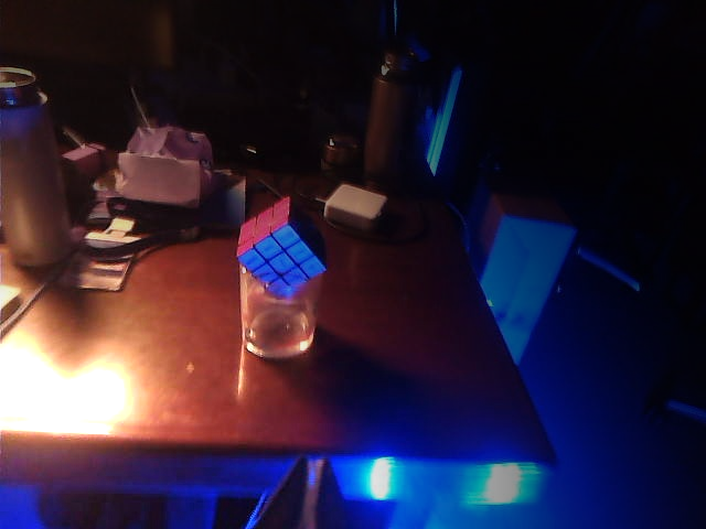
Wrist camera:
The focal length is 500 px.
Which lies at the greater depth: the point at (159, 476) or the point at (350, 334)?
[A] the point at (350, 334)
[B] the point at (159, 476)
A
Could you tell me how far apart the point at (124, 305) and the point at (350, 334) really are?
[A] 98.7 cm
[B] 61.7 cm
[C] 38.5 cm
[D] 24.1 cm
D
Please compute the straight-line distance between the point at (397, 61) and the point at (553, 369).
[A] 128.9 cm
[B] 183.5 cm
A
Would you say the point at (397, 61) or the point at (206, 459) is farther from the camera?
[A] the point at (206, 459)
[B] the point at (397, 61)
B
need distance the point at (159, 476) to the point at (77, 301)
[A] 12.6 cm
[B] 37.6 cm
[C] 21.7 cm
C
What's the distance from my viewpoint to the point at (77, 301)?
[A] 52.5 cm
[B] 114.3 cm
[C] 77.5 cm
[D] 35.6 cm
A
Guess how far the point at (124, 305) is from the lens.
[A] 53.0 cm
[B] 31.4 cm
A
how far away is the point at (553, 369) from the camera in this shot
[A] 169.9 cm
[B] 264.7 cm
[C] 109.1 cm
A
